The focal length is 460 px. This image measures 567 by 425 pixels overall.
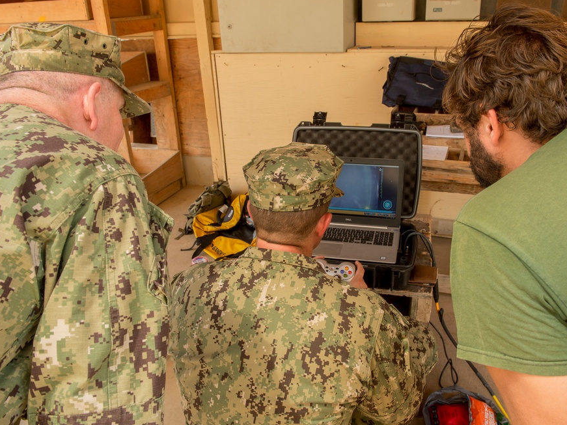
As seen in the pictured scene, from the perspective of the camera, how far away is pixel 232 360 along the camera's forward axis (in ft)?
3.67

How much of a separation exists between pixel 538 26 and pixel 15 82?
1.10 meters

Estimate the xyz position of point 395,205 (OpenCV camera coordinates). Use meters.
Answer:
(0.46, -0.03, 1.86)

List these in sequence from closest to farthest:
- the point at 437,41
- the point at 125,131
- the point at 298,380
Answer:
the point at 298,380 < the point at 437,41 < the point at 125,131

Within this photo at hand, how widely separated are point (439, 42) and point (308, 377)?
237 cm

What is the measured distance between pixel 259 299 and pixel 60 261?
459mm

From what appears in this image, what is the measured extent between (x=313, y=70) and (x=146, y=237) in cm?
216

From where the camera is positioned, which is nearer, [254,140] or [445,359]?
[445,359]

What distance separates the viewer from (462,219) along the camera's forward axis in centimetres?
83

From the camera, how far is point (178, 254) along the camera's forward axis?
305 cm

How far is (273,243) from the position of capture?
48.7 inches

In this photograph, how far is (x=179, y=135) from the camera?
388cm

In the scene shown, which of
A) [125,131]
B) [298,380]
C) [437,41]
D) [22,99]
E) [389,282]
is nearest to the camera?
[22,99]

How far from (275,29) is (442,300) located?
1.82m

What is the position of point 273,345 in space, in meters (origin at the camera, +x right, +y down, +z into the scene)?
(-0.02, 0.31, 1.08)

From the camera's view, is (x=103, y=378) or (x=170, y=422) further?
(x=170, y=422)

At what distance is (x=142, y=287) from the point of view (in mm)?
838

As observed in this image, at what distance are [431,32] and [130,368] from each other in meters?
2.63

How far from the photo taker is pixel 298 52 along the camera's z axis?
274 centimetres

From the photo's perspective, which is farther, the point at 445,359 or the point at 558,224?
the point at 445,359

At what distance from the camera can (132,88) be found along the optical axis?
10.7 ft

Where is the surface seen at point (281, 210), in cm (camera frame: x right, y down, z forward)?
(0, -1, 123)

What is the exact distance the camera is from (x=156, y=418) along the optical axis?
863 millimetres
